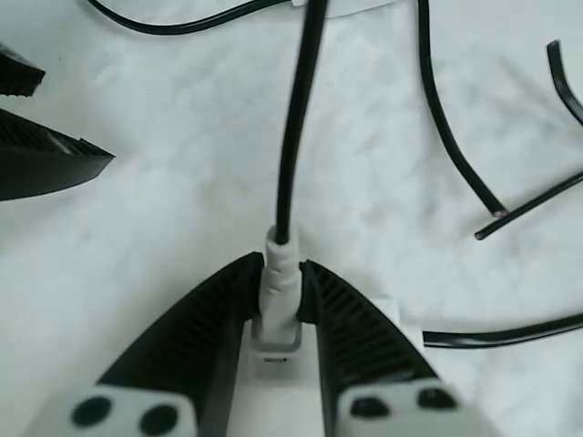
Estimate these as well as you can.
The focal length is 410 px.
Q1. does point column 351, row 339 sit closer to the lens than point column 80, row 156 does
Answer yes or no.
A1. Yes.

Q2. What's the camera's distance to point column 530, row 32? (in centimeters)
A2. 19.1

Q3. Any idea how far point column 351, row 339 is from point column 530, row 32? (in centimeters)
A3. 17.7

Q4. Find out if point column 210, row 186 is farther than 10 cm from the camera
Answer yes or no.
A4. Yes.

